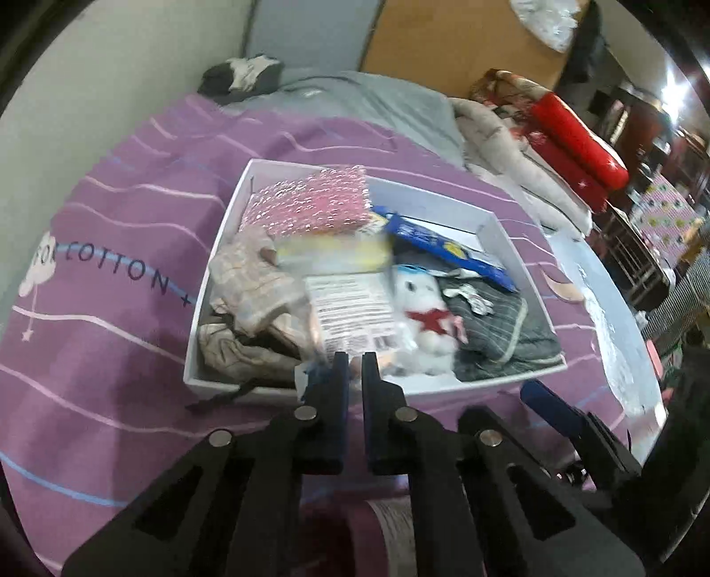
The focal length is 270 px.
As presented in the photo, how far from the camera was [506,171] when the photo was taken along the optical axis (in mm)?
589

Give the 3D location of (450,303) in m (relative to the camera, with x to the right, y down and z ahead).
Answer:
(0.067, 0.007, 0.176)

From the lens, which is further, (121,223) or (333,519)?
(121,223)

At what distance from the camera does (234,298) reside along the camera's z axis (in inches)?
4.62

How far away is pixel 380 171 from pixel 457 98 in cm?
82.0

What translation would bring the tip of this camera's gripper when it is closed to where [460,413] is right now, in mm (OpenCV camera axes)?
(71, 43, 23)

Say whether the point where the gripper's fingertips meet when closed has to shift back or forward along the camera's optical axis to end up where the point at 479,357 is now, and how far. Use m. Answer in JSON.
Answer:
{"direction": "forward", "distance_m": 0.024}

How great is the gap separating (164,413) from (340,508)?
9.6 cm

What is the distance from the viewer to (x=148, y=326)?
0.114m

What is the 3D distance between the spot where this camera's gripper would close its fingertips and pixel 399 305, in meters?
0.046

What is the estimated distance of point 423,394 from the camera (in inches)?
5.07

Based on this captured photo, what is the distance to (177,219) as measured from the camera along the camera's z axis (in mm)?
159

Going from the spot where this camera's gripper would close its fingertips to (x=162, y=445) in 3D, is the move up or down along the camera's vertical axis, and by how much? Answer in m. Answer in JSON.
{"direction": "down", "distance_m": 0.037}

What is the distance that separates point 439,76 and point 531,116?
0.436m

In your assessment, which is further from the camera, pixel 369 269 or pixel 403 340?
pixel 369 269

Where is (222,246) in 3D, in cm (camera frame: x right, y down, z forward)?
(-7.8, -2.8, 15.1)

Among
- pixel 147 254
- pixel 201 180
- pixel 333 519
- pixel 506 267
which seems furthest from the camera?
pixel 506 267

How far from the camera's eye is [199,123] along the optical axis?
0.263 m

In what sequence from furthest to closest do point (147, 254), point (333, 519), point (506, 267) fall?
point (506, 267)
point (147, 254)
point (333, 519)

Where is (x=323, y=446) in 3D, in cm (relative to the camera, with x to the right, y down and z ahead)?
(-0.8, 4.3, 6.7)

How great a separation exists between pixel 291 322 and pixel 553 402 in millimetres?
174

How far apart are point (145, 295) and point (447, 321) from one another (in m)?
0.180

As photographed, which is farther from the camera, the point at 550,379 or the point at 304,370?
the point at 550,379

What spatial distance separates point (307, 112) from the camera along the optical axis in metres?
0.424

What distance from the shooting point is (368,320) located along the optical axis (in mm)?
137

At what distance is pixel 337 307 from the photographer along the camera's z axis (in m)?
0.135

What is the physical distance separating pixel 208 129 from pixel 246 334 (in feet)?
0.890
